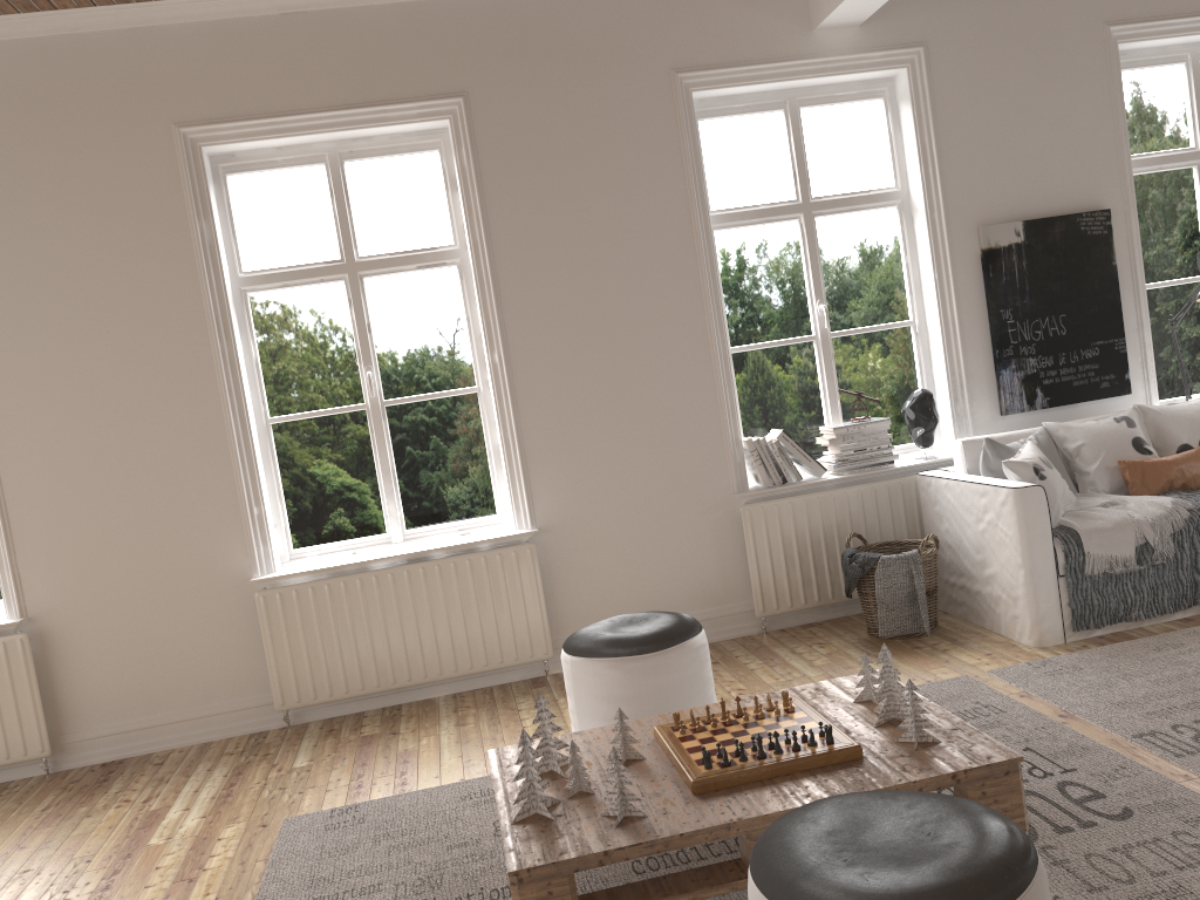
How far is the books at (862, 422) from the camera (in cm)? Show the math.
Endpoints: (818, 427), (890, 423)
Physical size ≈ 34.6 cm
Apparent size = √((890 - 818)² + (427 - 423)²) = 72 px
Focal length ≈ 1040 px
Distance from the camera = focal length · physical size / apparent size = 1040 · 34.6 / 72 = 499.8 cm
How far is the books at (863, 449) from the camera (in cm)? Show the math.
Endpoints: (826, 451), (893, 446)
Physical size ≈ 32.1 cm
Apparent size = √((893 - 826)² + (451 - 446)²) = 67 px
Distance from the camera = focal length · physical size / apparent size = 1040 · 32.1 / 67 = 498.3 cm
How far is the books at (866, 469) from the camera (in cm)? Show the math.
Endpoints: (830, 471), (894, 466)
Physical size ≈ 30.7 cm
Apparent size = √((894 - 830)² + (471 - 466)²) = 64 px
Distance from the camera = focal length · physical size / apparent size = 1040 · 30.7 / 64 = 498.9 cm
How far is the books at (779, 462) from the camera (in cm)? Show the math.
Endpoints: (766, 435), (789, 482)
Physical size ≈ 24.7 cm
Apparent size = √((789 - 766)² + (482 - 435)²) = 52 px
Distance from the camera = focal length · physical size / apparent size = 1040 · 24.7 / 52 = 494.0 cm
